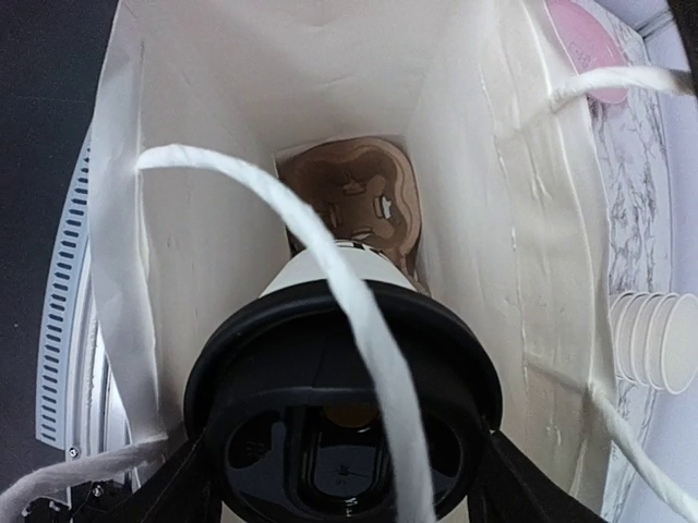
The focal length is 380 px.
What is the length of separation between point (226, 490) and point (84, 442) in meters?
0.337

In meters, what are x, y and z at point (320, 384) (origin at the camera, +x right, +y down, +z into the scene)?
(-0.004, 0.023, 0.068)

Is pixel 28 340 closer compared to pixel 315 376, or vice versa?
pixel 315 376

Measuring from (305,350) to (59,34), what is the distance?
0.502 metres

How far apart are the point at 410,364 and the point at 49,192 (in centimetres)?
39.6

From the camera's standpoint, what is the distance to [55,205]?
0.302 meters

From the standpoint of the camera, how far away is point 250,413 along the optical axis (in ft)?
0.231

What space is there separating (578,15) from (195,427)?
0.726 meters

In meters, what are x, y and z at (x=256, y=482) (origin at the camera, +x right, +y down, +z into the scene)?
(-0.020, 0.053, 0.077)

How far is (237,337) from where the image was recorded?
0.083 meters

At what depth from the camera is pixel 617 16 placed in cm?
53.4

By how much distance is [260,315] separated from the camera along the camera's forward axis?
0.082 m

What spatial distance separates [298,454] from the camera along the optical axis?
76 mm

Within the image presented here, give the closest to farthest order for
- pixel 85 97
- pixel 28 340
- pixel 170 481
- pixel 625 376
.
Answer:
1. pixel 170 481
2. pixel 625 376
3. pixel 28 340
4. pixel 85 97

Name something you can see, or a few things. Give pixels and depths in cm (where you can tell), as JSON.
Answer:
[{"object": "brown paper bag", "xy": [208, 165]}, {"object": "cardboard carrier", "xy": [360, 202]}, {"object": "takeout coffee cup", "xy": [307, 435], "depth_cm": 7.5}]

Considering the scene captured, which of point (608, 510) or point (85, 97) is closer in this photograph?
point (85, 97)

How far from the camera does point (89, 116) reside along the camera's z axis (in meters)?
0.316

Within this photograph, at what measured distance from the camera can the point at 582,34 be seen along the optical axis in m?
0.456
